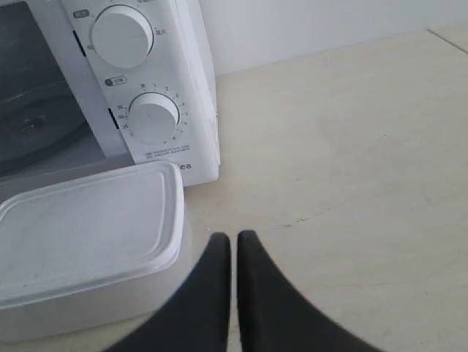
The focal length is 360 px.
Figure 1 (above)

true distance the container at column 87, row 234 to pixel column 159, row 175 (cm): 8.8
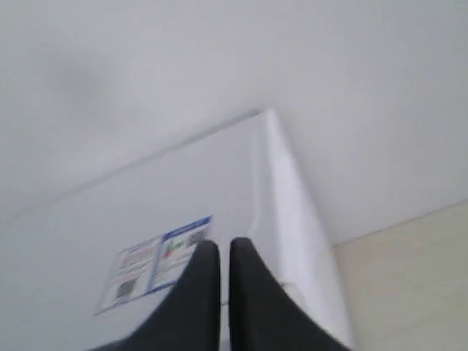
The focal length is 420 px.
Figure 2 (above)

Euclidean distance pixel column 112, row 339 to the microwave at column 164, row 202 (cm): 16.0
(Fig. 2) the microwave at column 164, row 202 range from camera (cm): 43.4
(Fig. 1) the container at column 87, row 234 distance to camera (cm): 30.9
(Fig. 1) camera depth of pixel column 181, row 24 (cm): 31.1
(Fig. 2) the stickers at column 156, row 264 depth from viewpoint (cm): 35.1
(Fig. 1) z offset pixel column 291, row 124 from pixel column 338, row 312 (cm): 22.5
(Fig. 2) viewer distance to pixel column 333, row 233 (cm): 64.9
